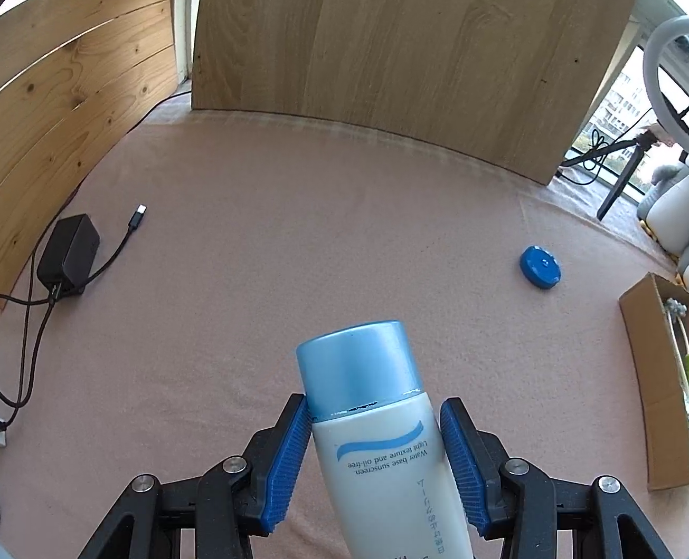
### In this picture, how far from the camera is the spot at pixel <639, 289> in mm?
269

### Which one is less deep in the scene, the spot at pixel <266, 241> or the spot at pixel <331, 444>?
spot at pixel <331, 444>

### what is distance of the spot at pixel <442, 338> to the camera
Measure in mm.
242

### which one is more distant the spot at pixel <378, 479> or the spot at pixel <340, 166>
spot at pixel <340, 166>

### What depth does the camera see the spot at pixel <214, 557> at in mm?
42

